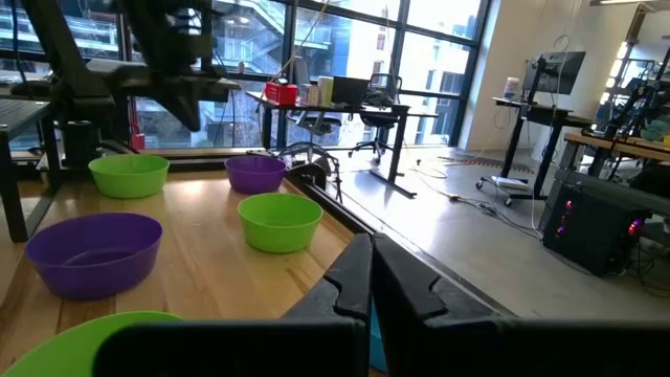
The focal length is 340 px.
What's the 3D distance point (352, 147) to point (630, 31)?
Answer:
About 14.2 feet apart.
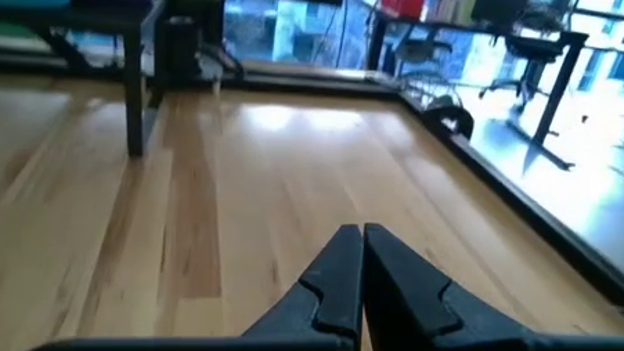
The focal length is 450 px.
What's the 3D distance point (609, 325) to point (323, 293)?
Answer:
About 1.2 feet apart.
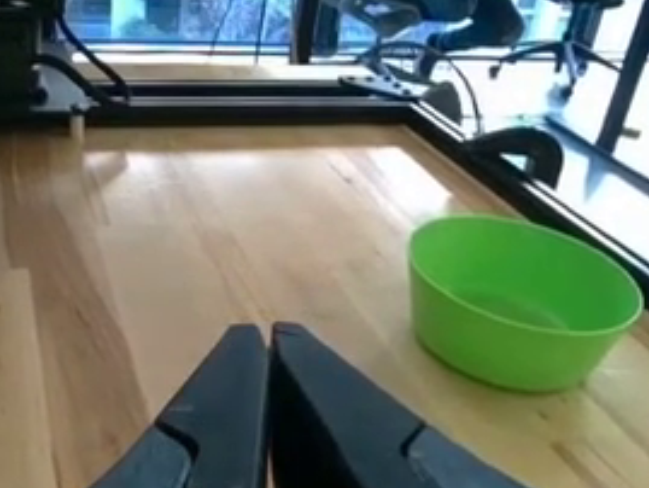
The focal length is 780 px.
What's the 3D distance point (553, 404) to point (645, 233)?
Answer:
About 8.6 feet apart.
